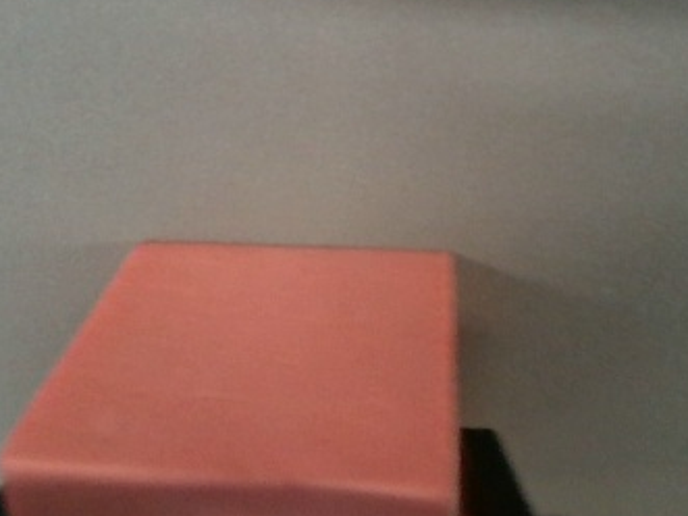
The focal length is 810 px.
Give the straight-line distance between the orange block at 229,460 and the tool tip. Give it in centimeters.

6.3 centimeters

